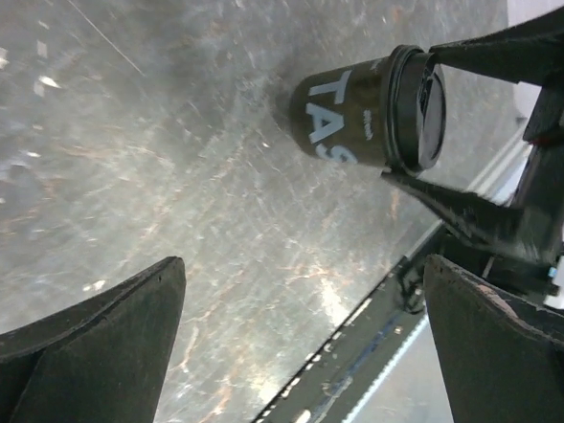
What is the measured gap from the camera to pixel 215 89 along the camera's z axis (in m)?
0.309

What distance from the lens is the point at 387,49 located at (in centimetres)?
41.9

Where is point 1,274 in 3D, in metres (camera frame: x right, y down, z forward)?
(-0.160, 0.036, 0.246)

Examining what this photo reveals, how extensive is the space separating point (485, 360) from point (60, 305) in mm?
258

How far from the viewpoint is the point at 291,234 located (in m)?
0.384

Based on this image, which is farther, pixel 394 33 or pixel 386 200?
pixel 386 200

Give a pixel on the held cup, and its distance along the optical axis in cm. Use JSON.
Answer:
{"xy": [345, 113], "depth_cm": 28.3}

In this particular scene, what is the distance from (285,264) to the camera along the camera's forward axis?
38.6 centimetres

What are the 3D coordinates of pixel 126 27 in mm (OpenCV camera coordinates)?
(-96, -115, 262)

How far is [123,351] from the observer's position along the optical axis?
10.1cm

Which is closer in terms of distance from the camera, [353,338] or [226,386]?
[226,386]

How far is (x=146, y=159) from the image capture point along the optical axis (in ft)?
0.939

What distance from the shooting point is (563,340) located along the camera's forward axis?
7.0 centimetres

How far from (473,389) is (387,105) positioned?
0.625 ft

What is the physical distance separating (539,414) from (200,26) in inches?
11.59

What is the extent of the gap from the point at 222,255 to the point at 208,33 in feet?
0.550

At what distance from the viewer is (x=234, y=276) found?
0.351 meters
